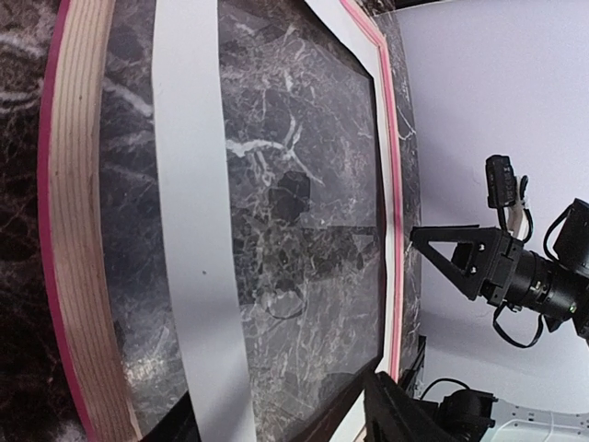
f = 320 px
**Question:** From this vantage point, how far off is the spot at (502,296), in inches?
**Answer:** 9.1

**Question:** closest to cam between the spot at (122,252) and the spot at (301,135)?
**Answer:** spot at (122,252)

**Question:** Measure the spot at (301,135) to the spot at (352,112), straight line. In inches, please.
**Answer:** 3.9

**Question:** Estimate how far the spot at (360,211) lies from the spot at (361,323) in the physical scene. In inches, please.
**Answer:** 4.2

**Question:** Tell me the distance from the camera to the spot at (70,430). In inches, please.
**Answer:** 3.1

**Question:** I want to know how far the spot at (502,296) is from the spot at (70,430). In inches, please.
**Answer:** 12.3

